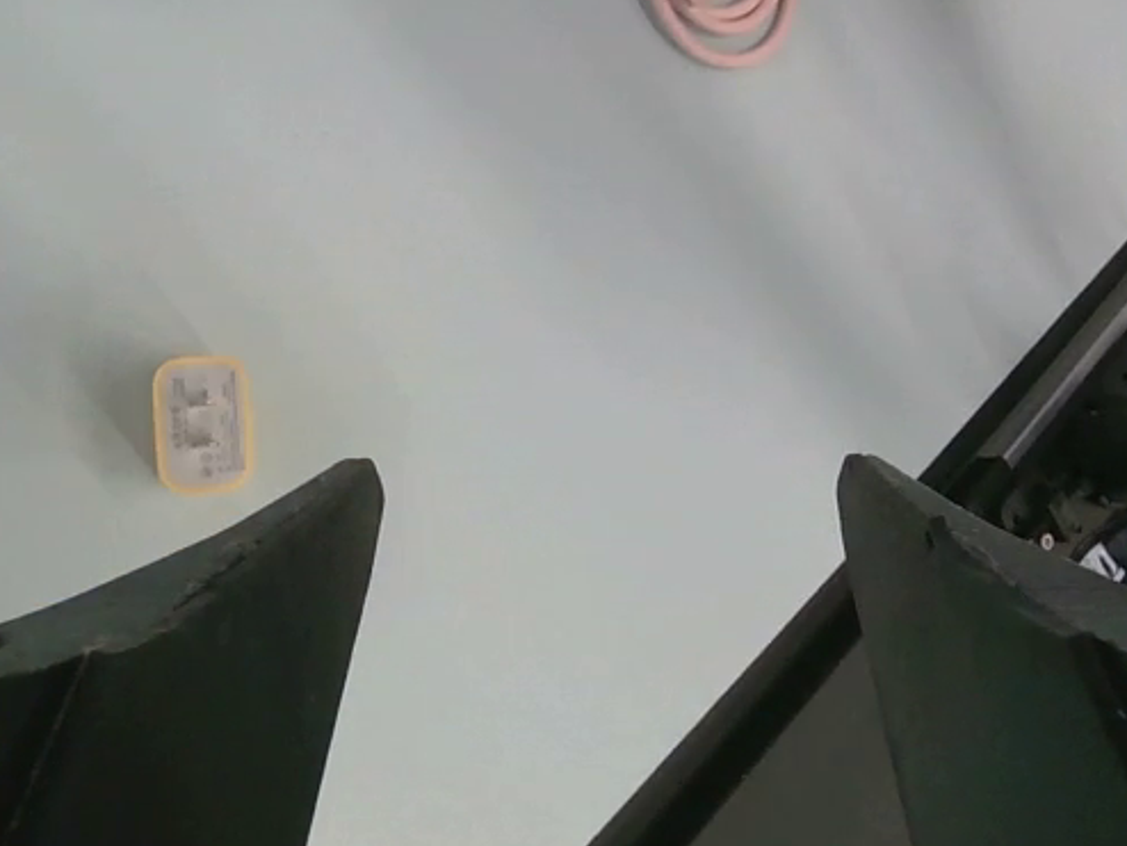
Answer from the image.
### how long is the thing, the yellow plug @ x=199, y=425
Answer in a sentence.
The longest side of the yellow plug @ x=199, y=425 is approximately 4.3cm.

